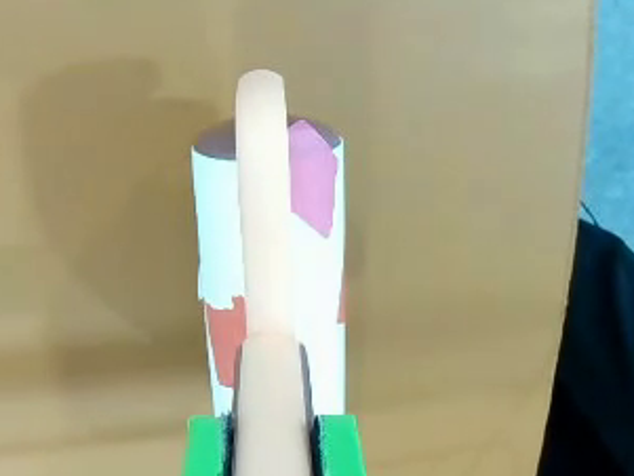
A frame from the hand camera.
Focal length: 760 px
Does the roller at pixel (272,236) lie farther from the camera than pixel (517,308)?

No.

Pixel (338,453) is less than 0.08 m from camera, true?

No.

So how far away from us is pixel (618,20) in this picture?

120.1 cm.

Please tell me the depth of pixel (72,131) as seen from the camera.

23.6 cm.

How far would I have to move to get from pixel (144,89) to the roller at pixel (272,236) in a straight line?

9.5 cm.

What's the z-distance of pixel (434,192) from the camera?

28.4 cm.

